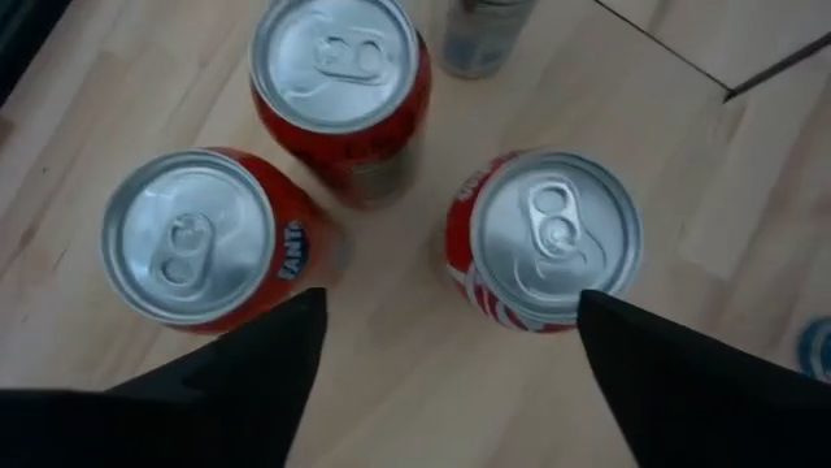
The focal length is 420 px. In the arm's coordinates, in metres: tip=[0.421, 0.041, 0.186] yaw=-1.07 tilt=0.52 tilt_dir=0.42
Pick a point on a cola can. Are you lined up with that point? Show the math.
Cola can: at (552, 241)
Spot straight below the gripper: (426, 310)
Offset right in the picture ≈ 0.033 m
Offset up in the picture ≈ 0.022 m
Picture right, in the arm's axes = (cos(yaw), sin(yaw)) = (cos(-1.07), sin(-1.07)) = (0.480, -0.877)
Picture up, in the arm's axes = (-sin(yaw), cos(yaw)) = (0.877, 0.480)
Move = offset right * picture right + offset up * picture up = 0.033 * (0.480, -0.877) + 0.022 * (0.877, 0.480) = (0.035, -0.018) m
Target = tip + move = (0.421, 0.041) + (0.035, -0.018) = (0.456, 0.023) m
Distance to move = sqrt(0.035^2 + (-0.018)^2) = 0.039 m
Lined up (within 0.02 m)? 0.039 >= 0.02, so no
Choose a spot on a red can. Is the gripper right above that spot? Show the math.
Red can: at (340, 78)
Spot straight below the gripper: (426, 310)
Offset right in the picture ≈ -0.034 m
Offset up in the picture ≈ 0.073 m
Picture right, in the arm's axes = (cos(yaw), sin(yaw)) = (cos(-1.07), sin(-1.07)) = (0.480, -0.877)
Picture up, in the arm's axes = (-sin(yaw), cos(yaw)) = (0.877, 0.480)
Move = offset right * picture right + offset up * picture up = -0.034 * (0.480, -0.877) + 0.073 * (0.877, 0.480) = (0.048, 0.065) m
Target = tip + move = (0.421, 0.041) + (0.048, 0.065) = (0.469, 0.106) m
Distance to move = sqrt(0.048^2 + 0.065^2) = 0.081 m
Lined up (within 0.02 m)? 0.081 >= 0.02, so no
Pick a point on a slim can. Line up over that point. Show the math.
Slim can: at (481, 33)
Spot straight below the gripper: (426, 310)
Offset right in the picture ≈ 0.024 m
Offset up in the picture ≈ 0.136 m
Picture right, in the arm's axes = (cos(yaw), sin(yaw)) = (cos(-1.07), sin(-1.07)) = (0.480, -0.877)
Picture up, in the arm's axes = (-sin(yaw), cos(yaw)) = (0.877, 0.480)
Move = offset right * picture right + offset up * picture up = 0.024 * (0.480, -0.877) + 0.136 * (0.877, 0.480) = (0.131, 0.044) m
Target = tip + move = (0.421, 0.041) + (0.131, 0.044) = (0.552, 0.085) m
Distance to move = sqrt(0.131^2 + 0.044^2) = 0.138 m
Already lined up (within 0.02 m)? 0.138 >= 0.02, so no
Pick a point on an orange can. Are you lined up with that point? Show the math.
Orange can: at (201, 241)
Spot straight below the gripper: (426, 310)
Offset right in the picture ≈ -0.076 m
Offset up in the picture ≈ 0.022 m
Picture right, in the arm's axes = (cos(yaw), sin(yaw)) = (cos(-1.07), sin(-1.07)) = (0.480, -0.877)
Picture up, in the arm's axes = (-sin(yaw), cos(yaw)) = (0.877, 0.480)
Move = offset right * picture right + offset up * picture up = -0.076 * (0.480, -0.877) + 0.022 * (0.877, 0.480) = (-0.017, 0.077) m
Target = tip + move = (0.421, 0.041) + (-0.017, 0.077) = (0.404, 0.118) m
Distance to move = sqrt((-0.017)^2 + 0.077^2) = 0.079 m
Lined up (within 0.02 m)? 0.079 >= 0.02, so no
